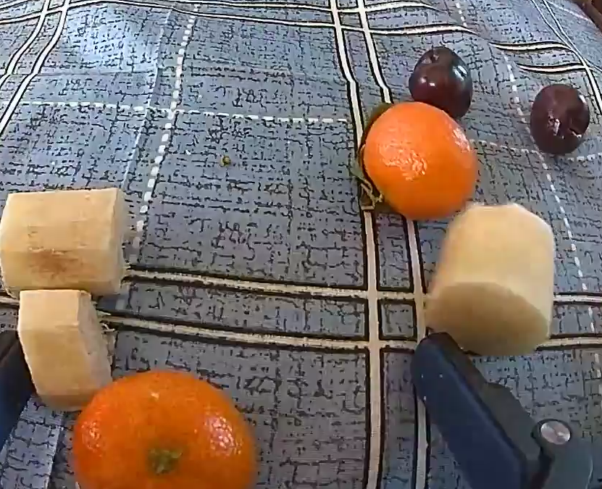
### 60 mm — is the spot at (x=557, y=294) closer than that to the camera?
no

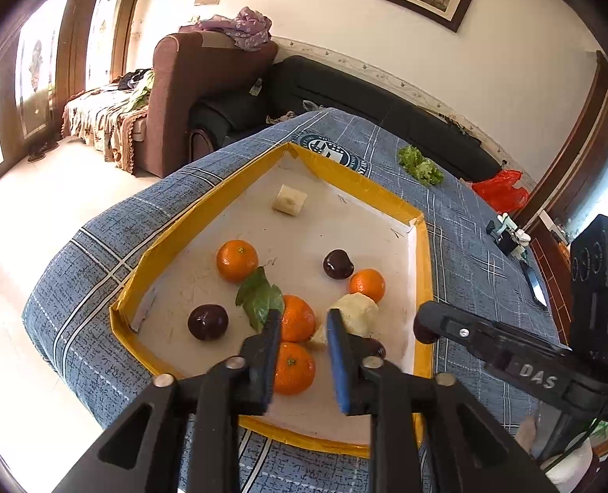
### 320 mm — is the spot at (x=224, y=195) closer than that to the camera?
yes

